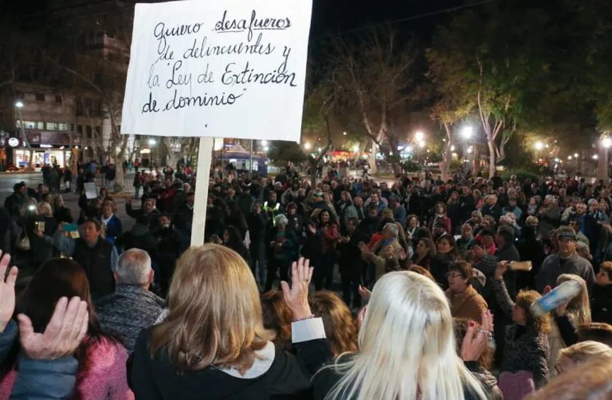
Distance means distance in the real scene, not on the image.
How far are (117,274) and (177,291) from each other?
5.22 ft

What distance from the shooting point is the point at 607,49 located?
22.0m

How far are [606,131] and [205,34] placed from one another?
82.6 feet

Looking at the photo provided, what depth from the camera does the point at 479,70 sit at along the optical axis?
2958cm

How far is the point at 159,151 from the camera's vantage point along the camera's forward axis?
59.7 meters

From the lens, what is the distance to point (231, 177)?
24000 millimetres

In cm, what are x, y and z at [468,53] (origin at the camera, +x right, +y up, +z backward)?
(878, 791, -2944)

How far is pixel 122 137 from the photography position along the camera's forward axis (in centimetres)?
2839

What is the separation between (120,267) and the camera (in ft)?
12.0

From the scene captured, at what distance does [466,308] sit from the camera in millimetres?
4777

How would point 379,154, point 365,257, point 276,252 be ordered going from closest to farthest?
point 365,257
point 276,252
point 379,154

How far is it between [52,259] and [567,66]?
28305mm

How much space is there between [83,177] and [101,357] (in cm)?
2363

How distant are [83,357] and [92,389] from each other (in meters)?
0.15

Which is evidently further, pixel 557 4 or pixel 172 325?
pixel 557 4

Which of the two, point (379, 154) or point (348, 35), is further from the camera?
point (379, 154)

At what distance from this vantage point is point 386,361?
1.94 m

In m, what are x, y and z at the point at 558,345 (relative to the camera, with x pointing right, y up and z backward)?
(1.92, -1.10, -4.15)

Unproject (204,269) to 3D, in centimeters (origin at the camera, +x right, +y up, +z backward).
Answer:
(-43, -29, -229)

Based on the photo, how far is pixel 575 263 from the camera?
6281 millimetres

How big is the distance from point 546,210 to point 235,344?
10284 mm

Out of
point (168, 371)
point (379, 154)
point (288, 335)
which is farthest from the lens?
point (379, 154)

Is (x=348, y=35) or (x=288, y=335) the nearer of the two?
(x=288, y=335)
